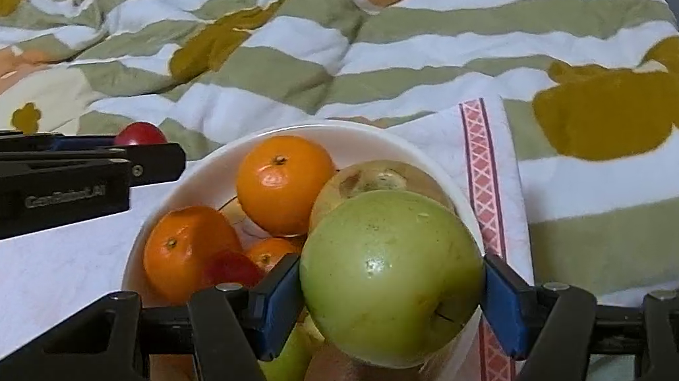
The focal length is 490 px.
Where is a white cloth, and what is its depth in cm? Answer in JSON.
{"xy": [53, 263], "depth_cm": 30.3}
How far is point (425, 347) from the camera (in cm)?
11.7
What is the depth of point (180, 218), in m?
0.25
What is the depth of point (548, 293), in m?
0.10
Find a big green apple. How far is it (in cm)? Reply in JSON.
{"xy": [392, 278], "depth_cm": 11.3}
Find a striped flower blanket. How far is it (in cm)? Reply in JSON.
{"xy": [382, 39], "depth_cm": 70.7}
